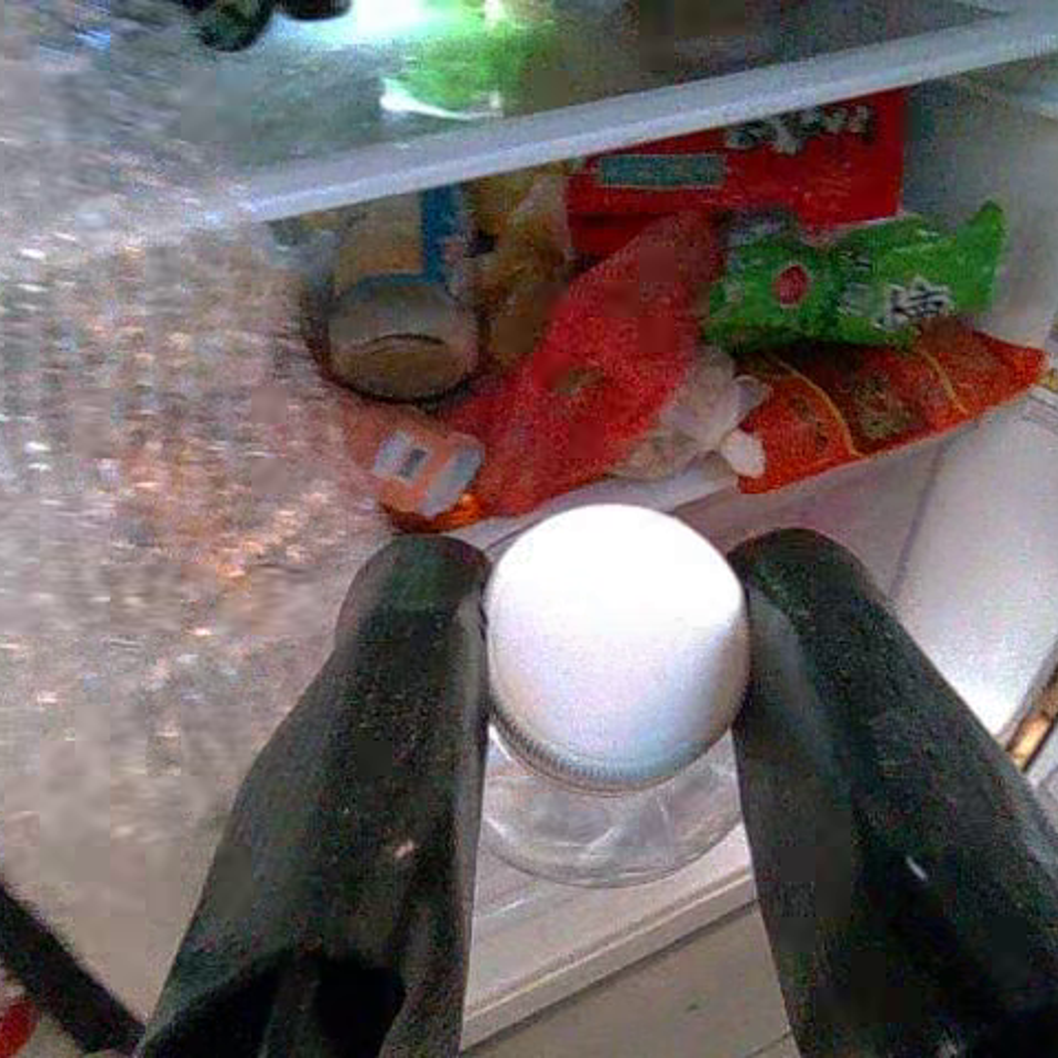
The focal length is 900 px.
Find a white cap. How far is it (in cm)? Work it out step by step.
Location: (613, 642)
Edge pixels: (613, 503), (624, 789)
Size in the image = sqrt((624 - 613)^2 + (789 - 503)^2) = 286 px
Real size ≈ 2.9 cm
Depth = focal length * real size / size in the image = 900 * 2.9 / 286 = 9.1 cm
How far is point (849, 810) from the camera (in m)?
0.062
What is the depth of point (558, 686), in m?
0.087
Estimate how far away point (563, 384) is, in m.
0.495
